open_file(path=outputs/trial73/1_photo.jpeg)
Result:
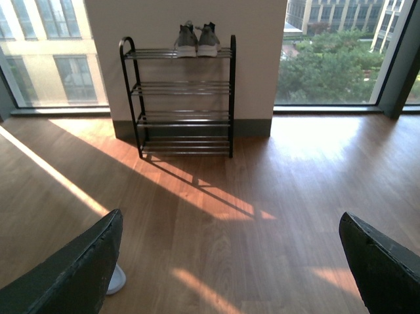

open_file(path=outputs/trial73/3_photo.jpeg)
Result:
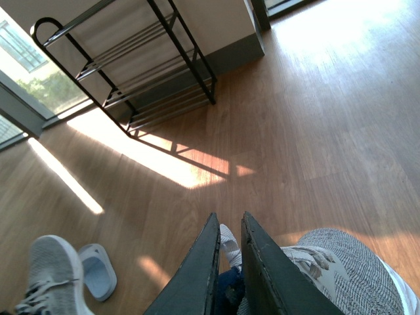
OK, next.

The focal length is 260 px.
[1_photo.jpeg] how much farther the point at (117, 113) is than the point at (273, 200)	0.33 metres
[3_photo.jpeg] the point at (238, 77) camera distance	1.17 metres
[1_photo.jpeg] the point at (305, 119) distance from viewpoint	1.66 metres
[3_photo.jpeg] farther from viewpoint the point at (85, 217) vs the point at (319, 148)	the point at (85, 217)
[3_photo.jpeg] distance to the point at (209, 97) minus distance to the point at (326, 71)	0.17 metres
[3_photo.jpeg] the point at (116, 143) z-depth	1.31 metres
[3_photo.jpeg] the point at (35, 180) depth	1.48 metres
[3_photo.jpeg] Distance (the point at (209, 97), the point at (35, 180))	1.13 metres
